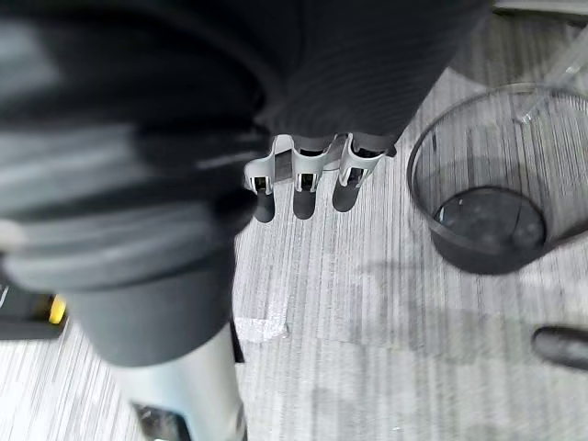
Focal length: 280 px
Prompt: what depth is the small round dark bin located at (x=483, y=209) at
[cm] Tell me briefly.
Response: 53.0 cm or so.

Prompt: Which has more distance from the camera: the surface at (x=449, y=340) or the surface at (x=249, y=314)? Tell me briefly.
Response: Looks like the surface at (x=249, y=314).

Prompt: Kindly provide the distance between the surface at (x=309, y=342) and the small round dark bin located at (x=483, y=209). [cm] Tell me briefly.
Response: 44.5 cm

Prompt: How much greater is the camera distance to the surface at (x=390, y=253) than to the surface at (x=410, y=90), in cm? Tell me briefly.
Response: Around 52.0 cm deeper.

Prompt: The surface at (x=515, y=408) — depth, in cm? Answer in a sentence.
Response: The surface at (x=515, y=408) sits about 43.0 cm away.

Prompt: How far from the surface at (x=515, y=408) is the surface at (x=410, y=90), in cm? Tell me briefly.
Response: About 58.3 cm apart.

